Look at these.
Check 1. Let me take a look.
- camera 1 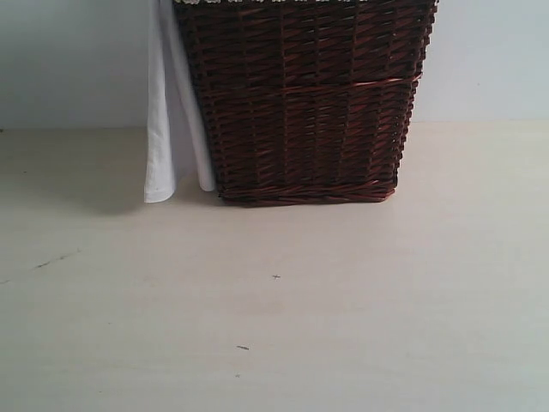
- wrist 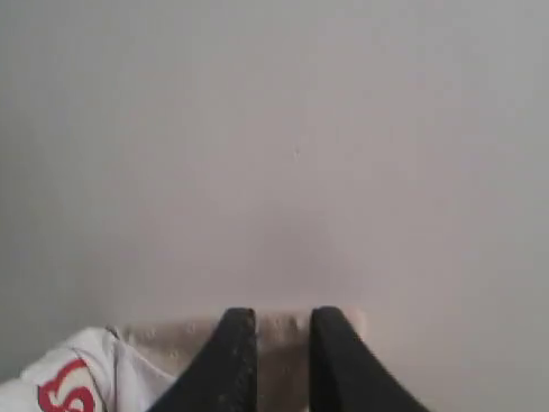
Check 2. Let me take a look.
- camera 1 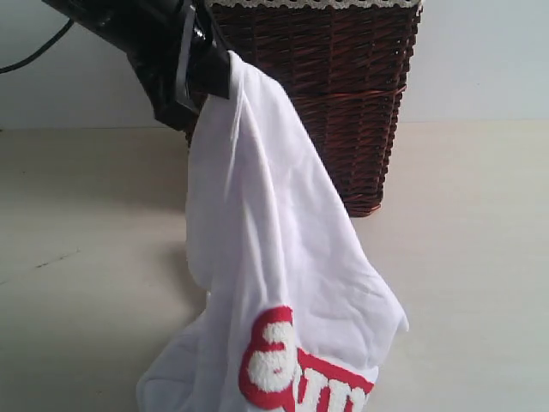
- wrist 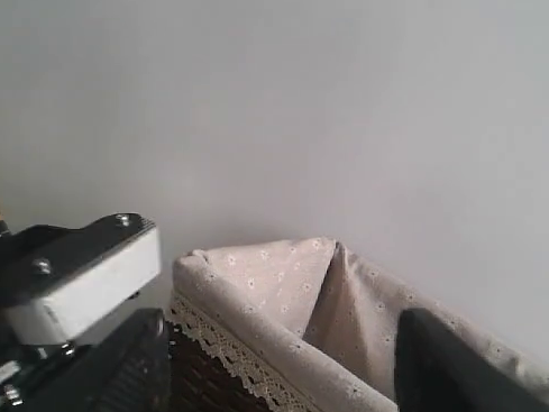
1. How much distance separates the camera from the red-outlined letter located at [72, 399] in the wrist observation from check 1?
About 54.8 centimeters
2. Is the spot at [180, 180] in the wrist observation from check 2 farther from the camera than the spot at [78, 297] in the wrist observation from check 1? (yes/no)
Yes
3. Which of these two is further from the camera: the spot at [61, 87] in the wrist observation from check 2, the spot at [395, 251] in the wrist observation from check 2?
The spot at [61, 87] in the wrist observation from check 2
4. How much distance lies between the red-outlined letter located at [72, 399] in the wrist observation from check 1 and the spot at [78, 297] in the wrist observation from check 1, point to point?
About 10.9 centimeters
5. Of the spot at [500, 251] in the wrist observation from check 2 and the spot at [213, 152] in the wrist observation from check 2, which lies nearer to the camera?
The spot at [500, 251] in the wrist observation from check 2
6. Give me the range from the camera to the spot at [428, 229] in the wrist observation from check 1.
About 52.7 centimeters
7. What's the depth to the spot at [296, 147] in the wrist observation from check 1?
About 53.8 centimeters
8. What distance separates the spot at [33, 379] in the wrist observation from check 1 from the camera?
About 52.2 centimeters
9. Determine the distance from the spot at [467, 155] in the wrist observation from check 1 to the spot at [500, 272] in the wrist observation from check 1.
About 11.4 centimeters
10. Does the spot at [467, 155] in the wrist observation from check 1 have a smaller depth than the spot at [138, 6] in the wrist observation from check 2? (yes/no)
Yes
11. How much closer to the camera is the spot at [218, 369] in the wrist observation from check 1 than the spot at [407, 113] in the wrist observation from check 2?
50.3 centimeters
